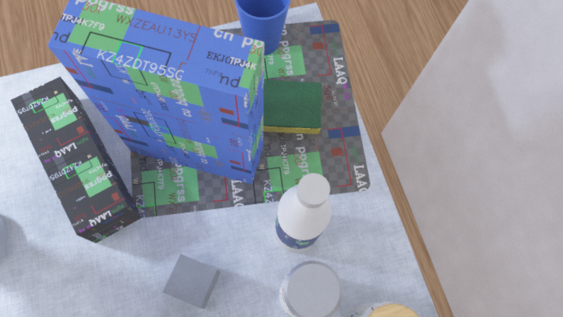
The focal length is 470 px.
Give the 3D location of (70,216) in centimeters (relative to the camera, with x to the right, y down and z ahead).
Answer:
(-25.8, 7.1, 57.6)

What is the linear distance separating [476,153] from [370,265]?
561mm

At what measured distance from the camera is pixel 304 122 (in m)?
0.68

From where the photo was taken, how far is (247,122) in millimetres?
460

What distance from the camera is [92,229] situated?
58.2 centimetres

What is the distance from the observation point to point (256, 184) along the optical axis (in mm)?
673

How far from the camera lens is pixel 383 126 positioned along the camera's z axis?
1.64 m

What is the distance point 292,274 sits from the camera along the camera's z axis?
516 mm

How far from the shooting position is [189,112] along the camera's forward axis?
0.47 m

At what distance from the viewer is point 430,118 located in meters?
1.25

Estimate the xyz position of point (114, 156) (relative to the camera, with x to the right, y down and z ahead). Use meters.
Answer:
(-0.240, -0.003, 0.678)

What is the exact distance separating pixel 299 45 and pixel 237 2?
146 mm

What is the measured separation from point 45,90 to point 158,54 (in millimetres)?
295

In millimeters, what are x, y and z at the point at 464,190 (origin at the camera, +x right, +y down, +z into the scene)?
(460, 81, 1171)

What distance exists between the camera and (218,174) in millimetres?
670
